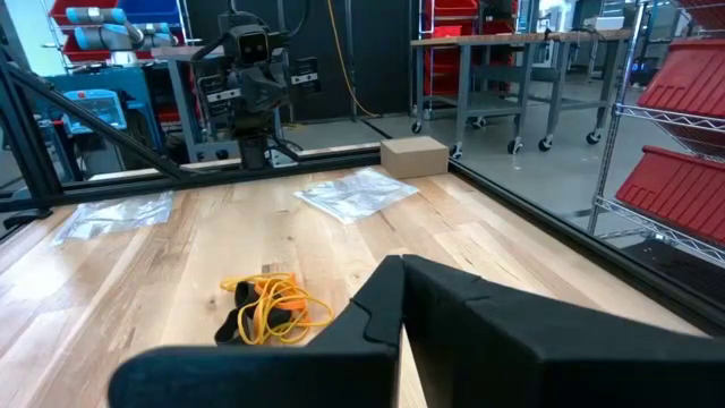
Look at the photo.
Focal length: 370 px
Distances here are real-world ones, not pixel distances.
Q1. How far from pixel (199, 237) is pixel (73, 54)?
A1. I get 2.51 meters.

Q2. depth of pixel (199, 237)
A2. 0.51 meters, roughly.

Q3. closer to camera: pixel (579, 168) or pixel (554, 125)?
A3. The closer one is pixel (579, 168).

